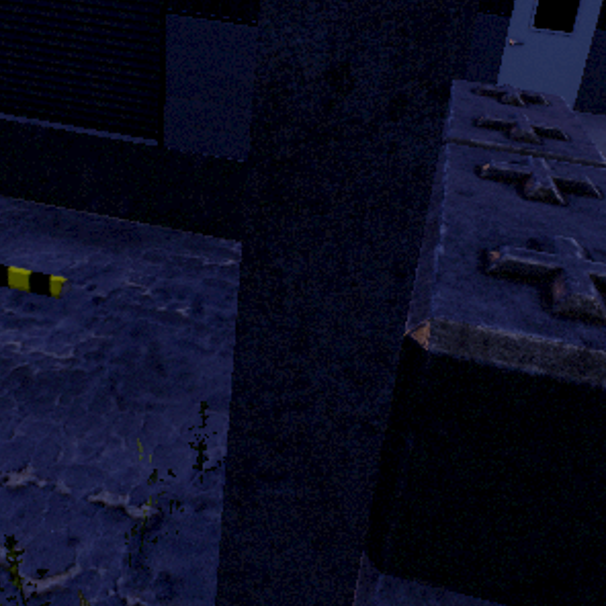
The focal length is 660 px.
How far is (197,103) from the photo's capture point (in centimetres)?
708

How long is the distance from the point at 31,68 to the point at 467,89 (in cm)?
537

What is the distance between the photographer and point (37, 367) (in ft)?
18.7

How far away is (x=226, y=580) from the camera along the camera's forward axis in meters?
1.31

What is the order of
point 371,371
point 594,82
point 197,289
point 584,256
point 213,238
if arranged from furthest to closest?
point 594,82, point 213,238, point 197,289, point 584,256, point 371,371

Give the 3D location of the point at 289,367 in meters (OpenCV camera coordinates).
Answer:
(-0.02, 0.09, 1.04)

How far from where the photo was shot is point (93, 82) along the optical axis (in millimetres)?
7465

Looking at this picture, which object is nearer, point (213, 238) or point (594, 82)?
point (213, 238)

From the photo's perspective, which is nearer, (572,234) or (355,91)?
(355,91)

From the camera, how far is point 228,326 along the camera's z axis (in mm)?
6644

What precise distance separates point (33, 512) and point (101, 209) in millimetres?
4494

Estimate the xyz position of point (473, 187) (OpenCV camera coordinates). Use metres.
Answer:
(0.76, -0.52, 2.82)

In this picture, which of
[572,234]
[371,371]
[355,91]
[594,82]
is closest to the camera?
[355,91]

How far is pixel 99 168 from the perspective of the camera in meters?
7.76

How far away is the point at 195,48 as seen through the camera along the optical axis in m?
6.78

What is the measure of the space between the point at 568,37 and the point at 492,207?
34.4ft

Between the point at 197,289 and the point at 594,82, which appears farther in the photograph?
the point at 594,82

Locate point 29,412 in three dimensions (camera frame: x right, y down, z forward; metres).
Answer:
(-2.05, 0.78, 5.17)

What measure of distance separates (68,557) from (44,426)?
124 cm

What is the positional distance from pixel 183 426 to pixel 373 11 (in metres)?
4.74

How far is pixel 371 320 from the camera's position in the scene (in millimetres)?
965

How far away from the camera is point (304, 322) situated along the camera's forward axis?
0.99 meters

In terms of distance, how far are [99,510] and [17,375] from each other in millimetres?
1704
